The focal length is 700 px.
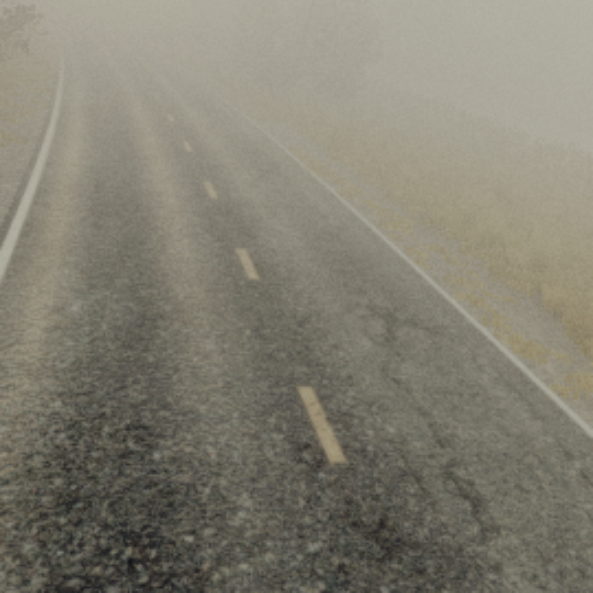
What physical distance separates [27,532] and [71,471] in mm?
780

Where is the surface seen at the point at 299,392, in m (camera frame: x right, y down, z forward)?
(0.11, 1.05, 8.89)

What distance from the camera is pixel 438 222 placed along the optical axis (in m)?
18.7

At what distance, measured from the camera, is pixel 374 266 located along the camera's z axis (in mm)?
13947

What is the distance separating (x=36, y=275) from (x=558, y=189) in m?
21.8

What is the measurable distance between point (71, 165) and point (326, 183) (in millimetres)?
6906

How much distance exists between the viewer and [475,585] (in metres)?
6.31

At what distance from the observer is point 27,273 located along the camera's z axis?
11.3 metres

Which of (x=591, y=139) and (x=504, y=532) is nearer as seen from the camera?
(x=504, y=532)

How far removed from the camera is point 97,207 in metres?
14.7

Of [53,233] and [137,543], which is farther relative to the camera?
[53,233]

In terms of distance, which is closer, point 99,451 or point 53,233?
point 99,451

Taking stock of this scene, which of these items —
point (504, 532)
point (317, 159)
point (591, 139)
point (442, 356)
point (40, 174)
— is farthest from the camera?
point (591, 139)

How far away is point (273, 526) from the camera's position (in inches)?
265

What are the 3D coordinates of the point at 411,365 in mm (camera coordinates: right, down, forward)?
(1634, 911, 10013)

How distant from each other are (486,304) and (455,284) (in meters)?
1.00

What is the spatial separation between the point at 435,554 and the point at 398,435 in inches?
71.8

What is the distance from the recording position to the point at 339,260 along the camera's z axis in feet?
45.6

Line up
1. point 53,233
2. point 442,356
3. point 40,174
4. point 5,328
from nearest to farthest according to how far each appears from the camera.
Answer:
point 5,328, point 442,356, point 53,233, point 40,174

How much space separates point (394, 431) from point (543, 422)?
219 cm

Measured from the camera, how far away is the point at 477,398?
944 cm
